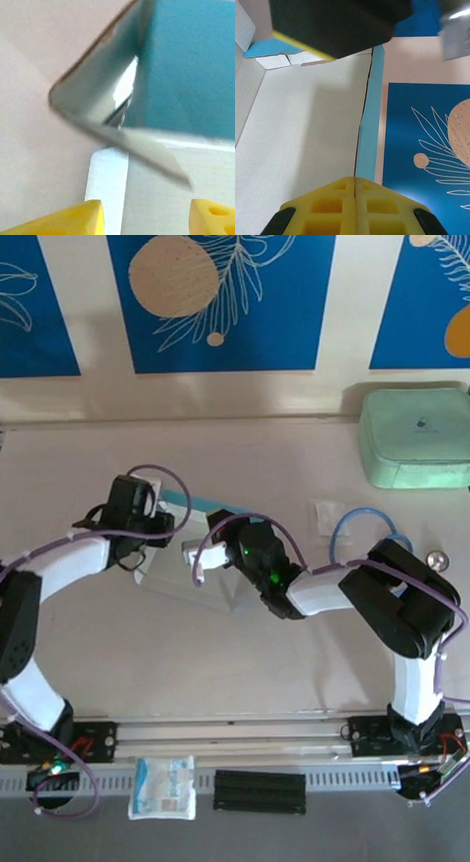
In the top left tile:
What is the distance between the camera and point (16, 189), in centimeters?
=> About 16.1 cm.
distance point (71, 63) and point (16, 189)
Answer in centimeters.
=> About 9.1 cm.
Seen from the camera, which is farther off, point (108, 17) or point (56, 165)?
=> Point (108, 17).
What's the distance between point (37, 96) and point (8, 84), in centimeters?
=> About 2.2 cm.
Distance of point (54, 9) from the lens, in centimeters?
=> About 19.9 cm.
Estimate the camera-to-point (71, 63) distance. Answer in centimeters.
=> About 18.6 cm.
